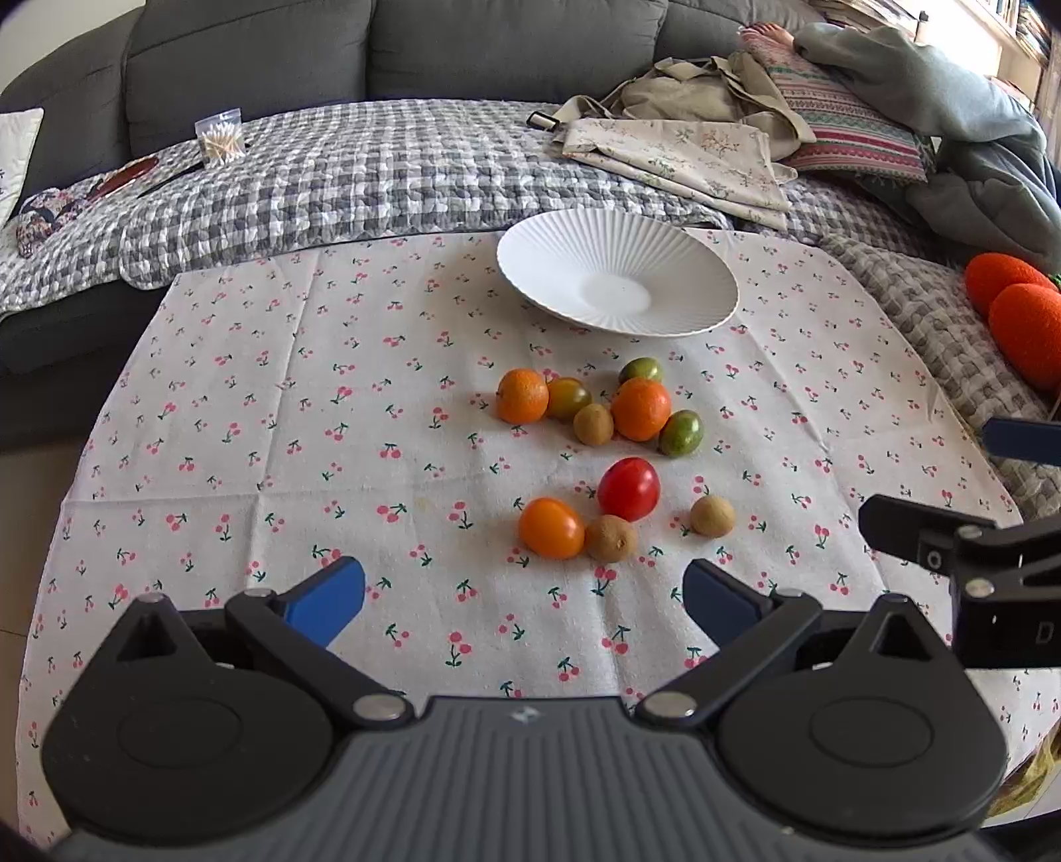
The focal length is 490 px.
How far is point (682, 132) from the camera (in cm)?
60.7
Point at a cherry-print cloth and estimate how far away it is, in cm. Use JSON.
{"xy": [300, 411], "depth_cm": 33.0}
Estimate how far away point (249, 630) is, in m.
0.08
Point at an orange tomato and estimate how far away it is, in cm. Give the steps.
Position in the image: (550, 528)
Edge pixels: (522, 512), (582, 546)
Size in the image = √((582 - 522)² + (546 - 512)²) = 69 px
Real size ≈ 3.7 cm
Distance from the camera = focal length · real size / size in the image = 490 · 3.7 / 69 = 26.3 cm
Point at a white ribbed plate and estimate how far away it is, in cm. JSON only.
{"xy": [609, 270], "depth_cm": 45.1}
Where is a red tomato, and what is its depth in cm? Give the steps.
Position in the image: (628, 492)
Edge pixels: (620, 517), (640, 458)
Size in the image = √((640 - 620)² + (517 - 458)²) = 62 px
Real size ≈ 3.5 cm
Distance from the camera = focal length · real size / size in the image = 490 · 3.5 / 62 = 27.7 cm
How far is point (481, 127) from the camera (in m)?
0.62
